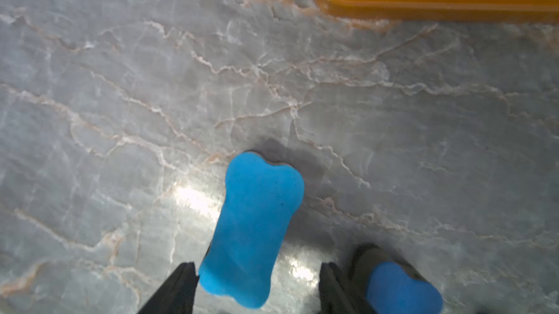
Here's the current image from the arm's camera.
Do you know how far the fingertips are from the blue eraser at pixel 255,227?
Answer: Distance is 2.0 cm.
